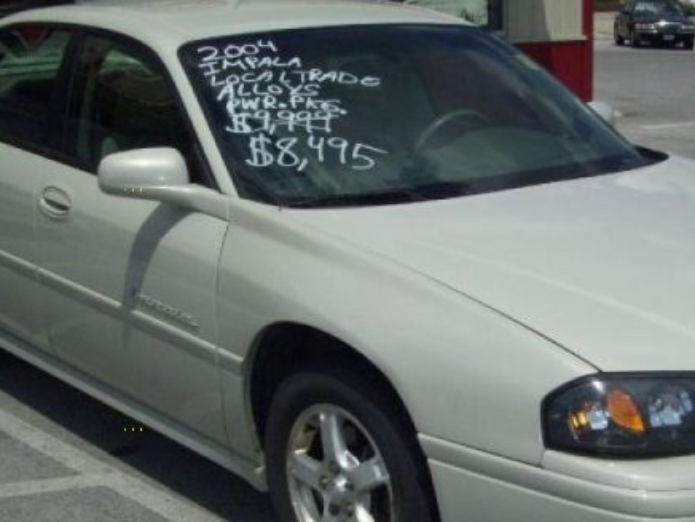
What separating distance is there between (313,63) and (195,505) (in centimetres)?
153

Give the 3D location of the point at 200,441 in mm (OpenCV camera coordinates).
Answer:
(-462, 566, 4398)

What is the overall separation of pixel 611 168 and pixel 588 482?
1795 mm

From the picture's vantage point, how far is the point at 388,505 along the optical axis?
3720mm

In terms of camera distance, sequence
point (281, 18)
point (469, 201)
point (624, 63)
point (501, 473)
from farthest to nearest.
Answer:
1. point (624, 63)
2. point (281, 18)
3. point (469, 201)
4. point (501, 473)

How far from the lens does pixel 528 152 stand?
4.67 meters

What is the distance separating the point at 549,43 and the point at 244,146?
1061cm

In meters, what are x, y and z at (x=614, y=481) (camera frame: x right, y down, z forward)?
(0.61, 0.50, 3.13)

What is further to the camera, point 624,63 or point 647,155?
point 624,63

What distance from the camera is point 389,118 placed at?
4534 millimetres

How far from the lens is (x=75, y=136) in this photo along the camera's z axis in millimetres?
4992

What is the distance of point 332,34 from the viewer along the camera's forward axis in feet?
15.9

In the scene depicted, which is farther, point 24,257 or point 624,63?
point 624,63

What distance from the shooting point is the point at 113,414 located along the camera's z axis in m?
5.64

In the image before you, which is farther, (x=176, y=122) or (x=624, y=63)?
(x=624, y=63)

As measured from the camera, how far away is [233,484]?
4.89 metres

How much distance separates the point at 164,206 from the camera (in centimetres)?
438

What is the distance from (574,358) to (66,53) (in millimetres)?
2679

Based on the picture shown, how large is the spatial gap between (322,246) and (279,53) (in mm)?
1082

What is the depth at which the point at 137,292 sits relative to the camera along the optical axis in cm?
444

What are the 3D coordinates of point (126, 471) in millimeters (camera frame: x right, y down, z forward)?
(-791, 755, 5036)

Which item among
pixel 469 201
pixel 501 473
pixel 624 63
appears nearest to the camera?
pixel 501 473

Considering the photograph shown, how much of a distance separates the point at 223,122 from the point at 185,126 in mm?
134
